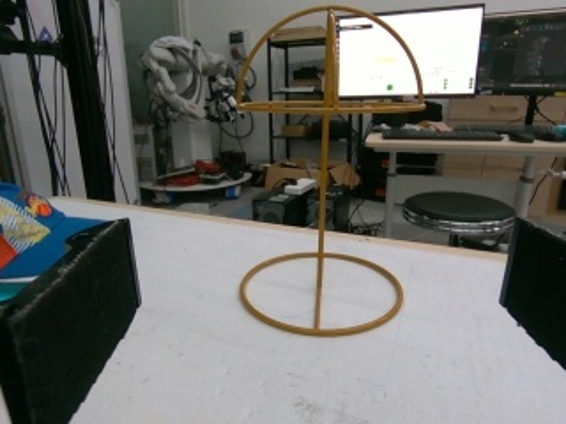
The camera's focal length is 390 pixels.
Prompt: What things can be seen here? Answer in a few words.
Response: Wire stand, blue cap, white tabletop, robot arm, monitors, desk, round stool, shelves.

Prompt: When you look at this picture and think about how far things are from the camera, which would you say is nearer, the surface at [84, 112] or the stand seen at [322, 285]?
Response: the stand seen at [322, 285]

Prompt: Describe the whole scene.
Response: A domed wire stand sits on a white table, with dark gripper jaws on either side and a colourful blue cap at the left edge. Behind the table is a cluttered room with a white robot arm and dark shelving. On the right are a desk with bright and dark monitors and a round black stool.

Prompt: How far is the surface at [285, 341] from where the picture was taken?
Response: approximately 0.30 metres

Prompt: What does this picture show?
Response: A gold-coloured wire stand with a round base and a domed top stands on a white tabletop, between two black gripper jaws.

